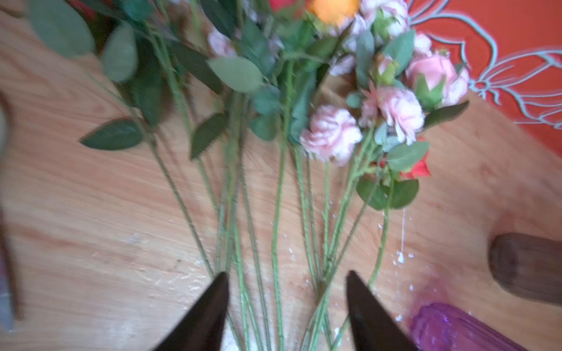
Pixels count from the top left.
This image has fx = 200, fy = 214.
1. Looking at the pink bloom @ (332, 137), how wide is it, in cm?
approx. 6.1 cm
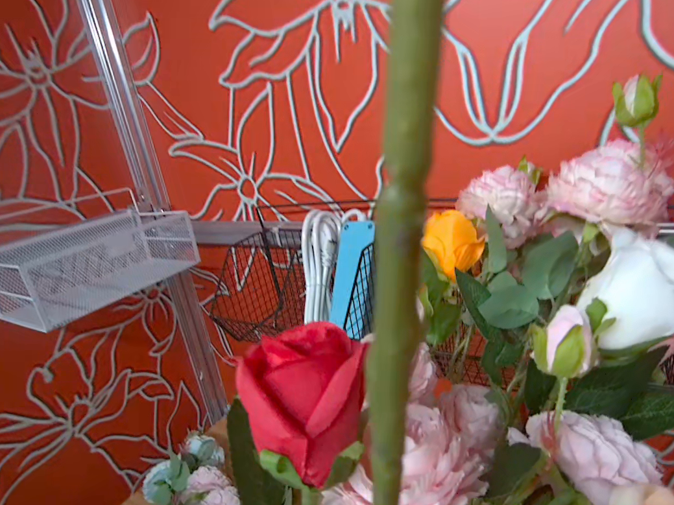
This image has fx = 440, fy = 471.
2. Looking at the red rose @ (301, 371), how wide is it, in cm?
approx. 4.7 cm
